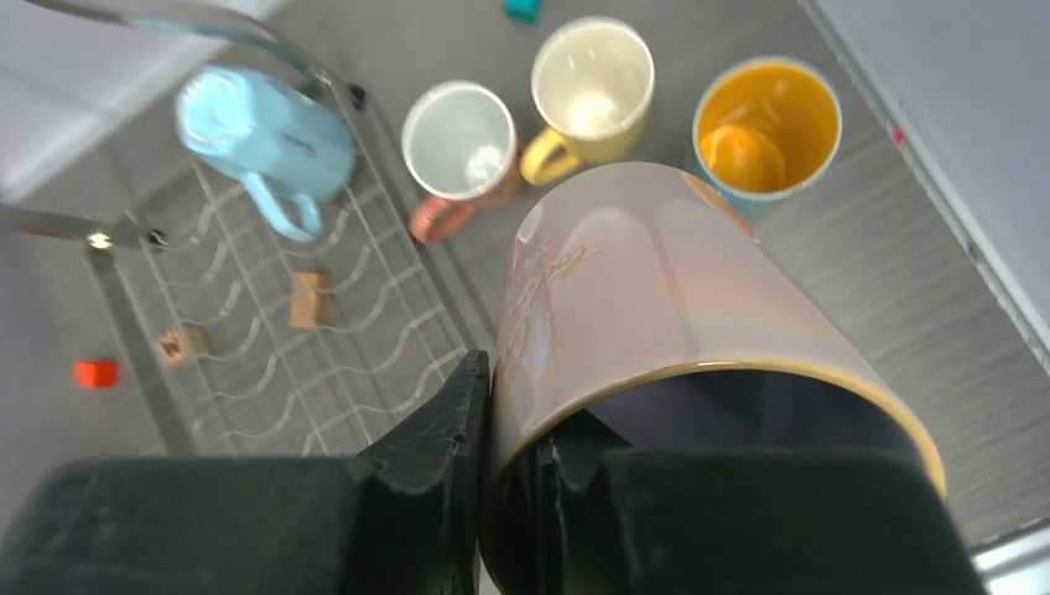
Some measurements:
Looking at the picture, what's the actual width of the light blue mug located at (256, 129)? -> 0.080 m
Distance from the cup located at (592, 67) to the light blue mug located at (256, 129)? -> 0.234 m
